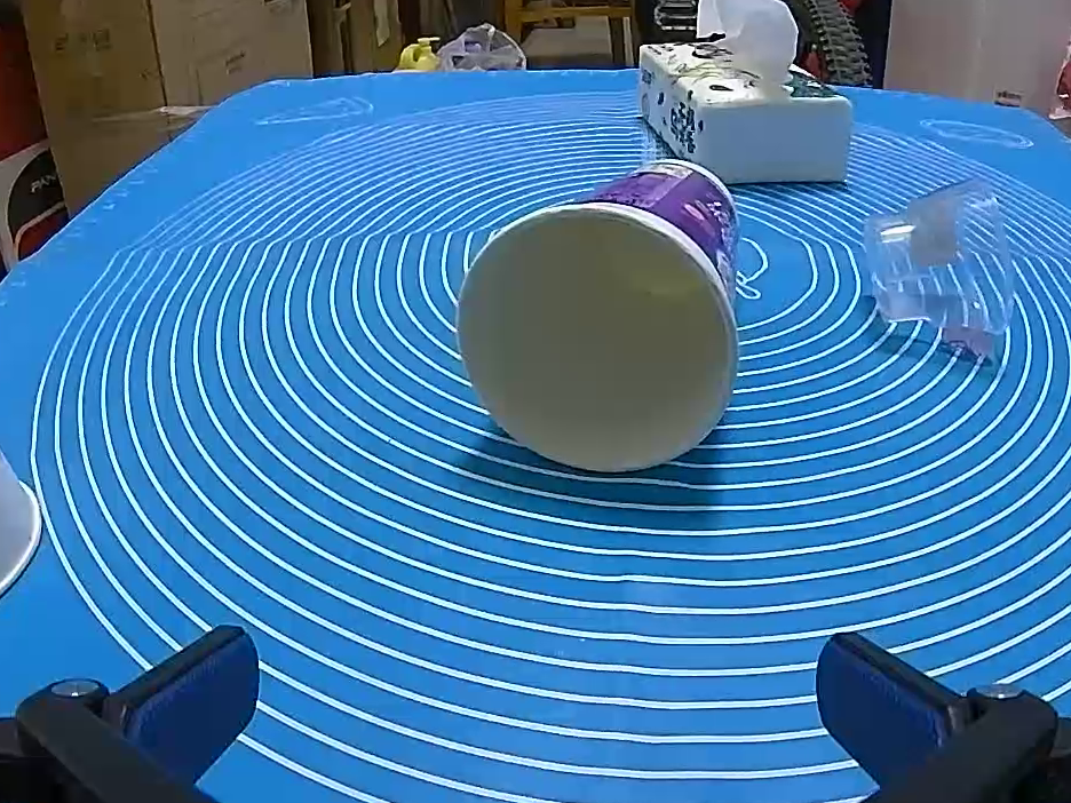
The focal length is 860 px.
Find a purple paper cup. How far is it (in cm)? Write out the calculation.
Pixel: (595, 312)
Opposite edges: (458, 318), (733, 315)
Size in pixels = sqrt((733 - 458)^2 + (318 - 315)^2) = 275 px
Real size: about 7.8 cm
Depth = focal length * real size / size in pixels = 860 * 7.8 / 275 = 24.4 cm
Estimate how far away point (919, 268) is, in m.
0.319
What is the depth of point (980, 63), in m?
1.307
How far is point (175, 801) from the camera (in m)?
0.069
